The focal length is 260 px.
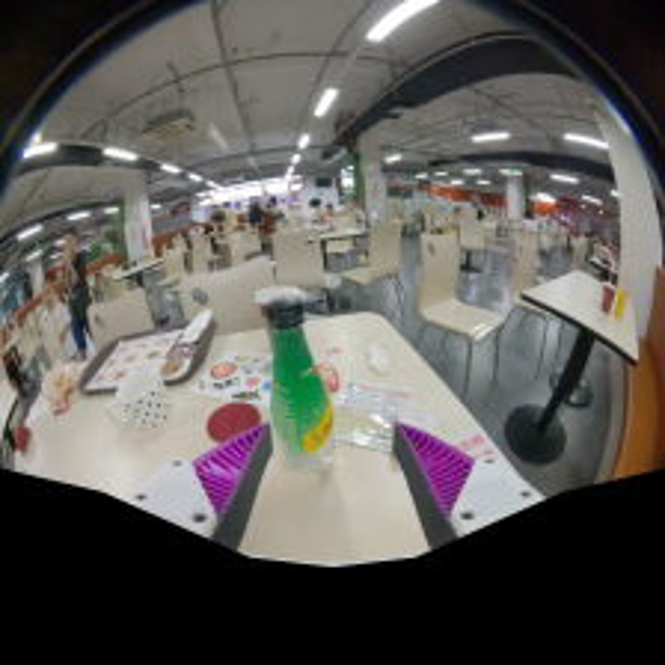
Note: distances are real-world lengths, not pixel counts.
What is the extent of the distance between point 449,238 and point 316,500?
151.5 cm

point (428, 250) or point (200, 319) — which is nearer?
point (200, 319)

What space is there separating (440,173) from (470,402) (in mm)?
7777

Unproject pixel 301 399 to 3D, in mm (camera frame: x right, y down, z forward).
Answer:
(-26, 54, 199)

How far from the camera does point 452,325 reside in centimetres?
126.4

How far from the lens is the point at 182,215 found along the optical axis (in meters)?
5.89

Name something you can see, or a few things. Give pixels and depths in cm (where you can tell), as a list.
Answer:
- round magenta dish (233, 423): 37.7 cm
- green-capped bottle (298, 378): 19.5 cm
- patterned board (135, 363): 49.9 cm
- white chair (455, 307): 146.6 cm
- dark round-based table (565, 372)

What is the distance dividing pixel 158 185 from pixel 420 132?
6887mm

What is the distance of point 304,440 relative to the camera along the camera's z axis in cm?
21.2

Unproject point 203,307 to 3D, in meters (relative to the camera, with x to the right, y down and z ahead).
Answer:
(-0.461, -0.084, 0.830)

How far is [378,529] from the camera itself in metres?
0.22

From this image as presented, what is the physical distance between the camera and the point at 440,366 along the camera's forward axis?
1752 millimetres

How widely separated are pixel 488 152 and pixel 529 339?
633.7 cm

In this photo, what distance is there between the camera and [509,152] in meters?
4.20

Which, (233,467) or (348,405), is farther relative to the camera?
(348,405)

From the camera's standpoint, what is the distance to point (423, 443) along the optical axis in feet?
0.37

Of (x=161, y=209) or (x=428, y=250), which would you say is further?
(x=161, y=209)

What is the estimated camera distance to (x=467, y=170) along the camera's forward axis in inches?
242.02
